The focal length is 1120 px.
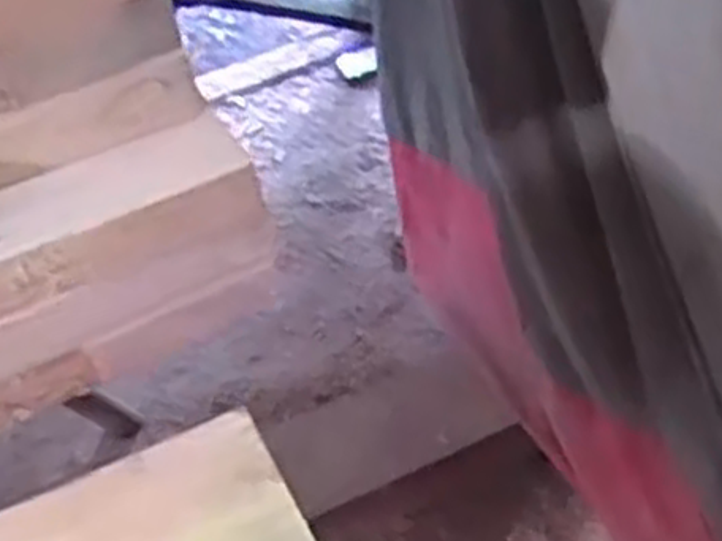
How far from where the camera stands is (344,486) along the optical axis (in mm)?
1643

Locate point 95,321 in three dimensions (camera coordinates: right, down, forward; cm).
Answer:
(-16.2, 3.4, 73.0)

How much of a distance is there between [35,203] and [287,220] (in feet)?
4.21

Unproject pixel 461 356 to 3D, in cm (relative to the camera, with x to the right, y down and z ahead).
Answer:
(15.5, 13.3, 171.0)

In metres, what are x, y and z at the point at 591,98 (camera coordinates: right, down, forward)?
(0.240, -0.178, 1.159)

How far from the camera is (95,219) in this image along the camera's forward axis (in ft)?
2.27

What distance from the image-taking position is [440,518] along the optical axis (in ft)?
5.33

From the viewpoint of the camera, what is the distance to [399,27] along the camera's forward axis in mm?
1469

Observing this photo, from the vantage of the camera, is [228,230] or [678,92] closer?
[228,230]

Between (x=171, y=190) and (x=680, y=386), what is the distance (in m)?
0.71

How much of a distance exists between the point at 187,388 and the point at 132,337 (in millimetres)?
1056

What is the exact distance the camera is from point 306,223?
1983mm

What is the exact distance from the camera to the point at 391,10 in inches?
58.05

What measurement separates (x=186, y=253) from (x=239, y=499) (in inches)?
6.51

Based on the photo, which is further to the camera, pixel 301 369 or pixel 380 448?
pixel 301 369

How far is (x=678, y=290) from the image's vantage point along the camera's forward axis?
1.14m

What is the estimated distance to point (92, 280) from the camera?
0.70 m

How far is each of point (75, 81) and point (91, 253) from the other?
0.321 ft

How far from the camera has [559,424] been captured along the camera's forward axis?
1.46m

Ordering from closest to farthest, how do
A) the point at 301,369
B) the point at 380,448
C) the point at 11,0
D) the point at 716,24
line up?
the point at 11,0
the point at 716,24
the point at 380,448
the point at 301,369

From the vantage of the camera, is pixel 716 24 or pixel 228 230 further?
pixel 716 24

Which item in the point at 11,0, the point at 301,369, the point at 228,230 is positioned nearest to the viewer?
the point at 11,0

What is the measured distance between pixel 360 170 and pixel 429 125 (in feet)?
1.71
